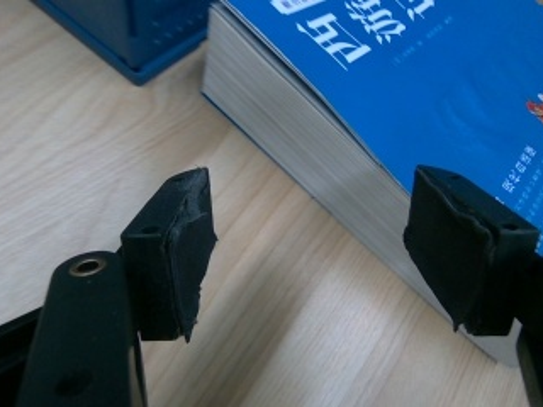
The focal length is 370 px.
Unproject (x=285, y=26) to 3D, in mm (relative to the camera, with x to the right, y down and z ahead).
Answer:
(6, -68, 139)

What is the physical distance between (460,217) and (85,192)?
0.12m

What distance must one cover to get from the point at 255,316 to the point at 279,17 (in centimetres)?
11.3

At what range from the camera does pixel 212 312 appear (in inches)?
5.12

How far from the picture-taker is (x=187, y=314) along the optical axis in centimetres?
7.9

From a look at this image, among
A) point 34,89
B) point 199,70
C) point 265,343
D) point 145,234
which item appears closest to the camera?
point 145,234

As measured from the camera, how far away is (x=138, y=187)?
14.3cm

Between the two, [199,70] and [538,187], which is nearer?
[538,187]

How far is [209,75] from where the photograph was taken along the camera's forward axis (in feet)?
0.52

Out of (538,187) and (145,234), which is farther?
(538,187)

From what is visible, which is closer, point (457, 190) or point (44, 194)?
point (457, 190)

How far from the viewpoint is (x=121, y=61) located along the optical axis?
0.516ft

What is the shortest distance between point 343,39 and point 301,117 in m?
0.04

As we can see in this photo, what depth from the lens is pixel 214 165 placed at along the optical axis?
155mm

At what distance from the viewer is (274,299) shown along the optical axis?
0.14 meters

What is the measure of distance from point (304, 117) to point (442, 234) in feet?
0.24

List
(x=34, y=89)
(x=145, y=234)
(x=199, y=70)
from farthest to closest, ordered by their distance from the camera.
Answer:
1. (x=199, y=70)
2. (x=34, y=89)
3. (x=145, y=234)

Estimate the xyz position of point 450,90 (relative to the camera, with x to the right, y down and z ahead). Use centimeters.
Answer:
(7.7, -4.9, 15.5)

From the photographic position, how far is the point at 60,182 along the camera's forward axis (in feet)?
0.45

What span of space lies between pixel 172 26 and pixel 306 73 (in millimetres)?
65

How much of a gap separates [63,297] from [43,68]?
0.13 m

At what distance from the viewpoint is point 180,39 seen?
0.17 metres

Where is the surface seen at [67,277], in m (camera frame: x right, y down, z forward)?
(-0.037, 0.013, 0.068)
